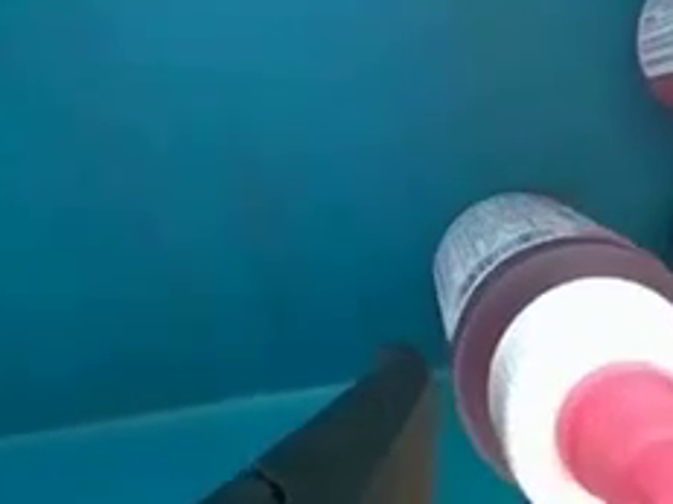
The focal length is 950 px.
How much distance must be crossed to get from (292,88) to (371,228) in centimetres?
3.2

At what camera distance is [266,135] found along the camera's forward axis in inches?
7.70

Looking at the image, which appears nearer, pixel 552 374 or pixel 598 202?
pixel 552 374

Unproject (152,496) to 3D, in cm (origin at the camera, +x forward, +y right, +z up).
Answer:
(17.7, -3.1, -4.3)

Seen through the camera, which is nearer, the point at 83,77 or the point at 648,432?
the point at 648,432

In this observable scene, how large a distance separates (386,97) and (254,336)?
2.20 inches

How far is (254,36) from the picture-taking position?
0.635ft

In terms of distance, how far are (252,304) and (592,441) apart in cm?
11.8

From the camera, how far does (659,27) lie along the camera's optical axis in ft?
0.553

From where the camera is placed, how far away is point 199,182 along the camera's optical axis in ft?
0.648

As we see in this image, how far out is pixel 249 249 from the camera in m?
0.198

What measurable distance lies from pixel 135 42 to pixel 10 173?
0.118 ft

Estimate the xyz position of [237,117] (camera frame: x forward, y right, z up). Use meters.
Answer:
(0.196, -0.019, 0.027)

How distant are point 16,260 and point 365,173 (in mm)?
72

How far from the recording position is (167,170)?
0.198 meters

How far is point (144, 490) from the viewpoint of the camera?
0.180 meters

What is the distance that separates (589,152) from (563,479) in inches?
4.27

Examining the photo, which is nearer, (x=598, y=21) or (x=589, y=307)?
(x=589, y=307)

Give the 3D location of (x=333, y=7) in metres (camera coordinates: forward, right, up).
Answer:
(0.192, 0.000, 0.049)

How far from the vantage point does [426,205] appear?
0.638 ft

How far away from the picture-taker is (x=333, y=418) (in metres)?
0.088
